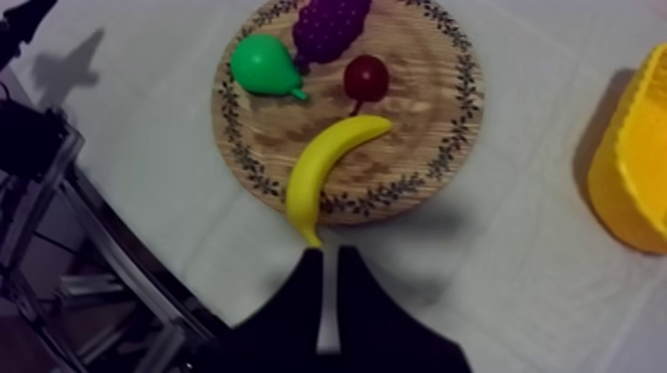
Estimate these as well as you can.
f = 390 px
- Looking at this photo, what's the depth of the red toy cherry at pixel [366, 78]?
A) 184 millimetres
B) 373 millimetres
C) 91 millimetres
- B
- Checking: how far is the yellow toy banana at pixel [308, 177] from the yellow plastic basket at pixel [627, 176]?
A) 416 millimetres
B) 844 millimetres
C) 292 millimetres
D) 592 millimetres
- C
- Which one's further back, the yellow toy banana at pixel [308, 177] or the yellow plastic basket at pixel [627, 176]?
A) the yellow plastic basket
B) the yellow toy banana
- B
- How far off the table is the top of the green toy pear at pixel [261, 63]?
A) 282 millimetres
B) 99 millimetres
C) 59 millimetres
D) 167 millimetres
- C
